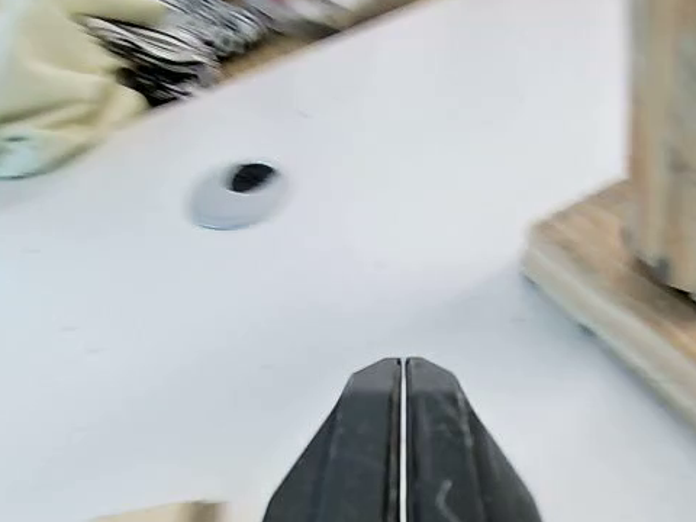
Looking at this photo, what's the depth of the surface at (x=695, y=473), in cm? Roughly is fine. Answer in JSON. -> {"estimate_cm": 12}
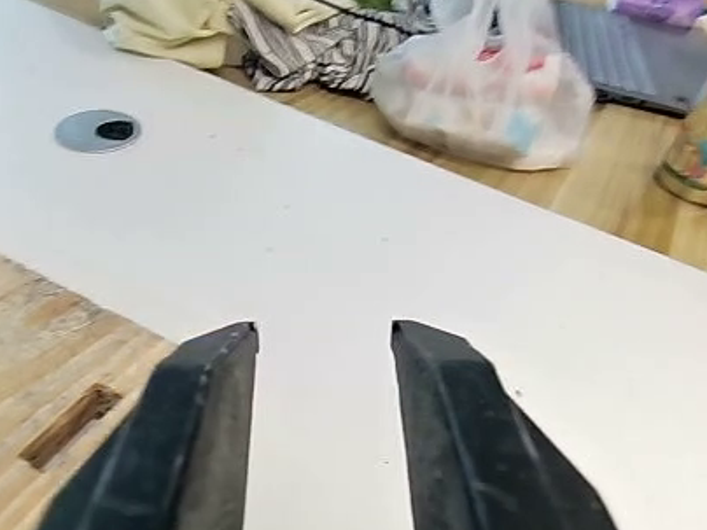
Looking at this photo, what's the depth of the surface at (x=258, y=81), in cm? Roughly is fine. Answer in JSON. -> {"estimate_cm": 50}
